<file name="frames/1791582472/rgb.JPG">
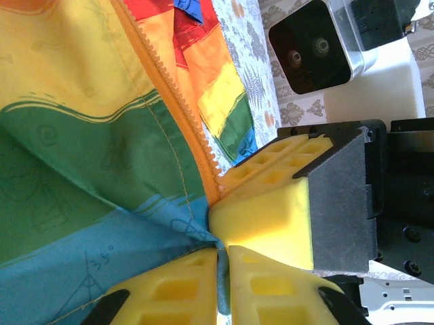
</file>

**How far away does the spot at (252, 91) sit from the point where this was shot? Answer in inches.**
21.5in.

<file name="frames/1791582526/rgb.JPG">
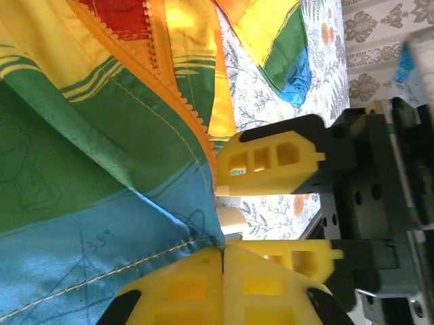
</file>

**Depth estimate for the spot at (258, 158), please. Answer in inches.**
4.9in.

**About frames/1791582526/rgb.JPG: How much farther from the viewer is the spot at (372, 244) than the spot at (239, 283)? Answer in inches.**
1.3in.

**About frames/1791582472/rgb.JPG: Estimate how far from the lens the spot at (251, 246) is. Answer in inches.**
3.8in.

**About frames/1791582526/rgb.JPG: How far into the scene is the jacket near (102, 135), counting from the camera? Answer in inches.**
3.5in.

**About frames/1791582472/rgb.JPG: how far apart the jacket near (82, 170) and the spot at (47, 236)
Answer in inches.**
0.9in.

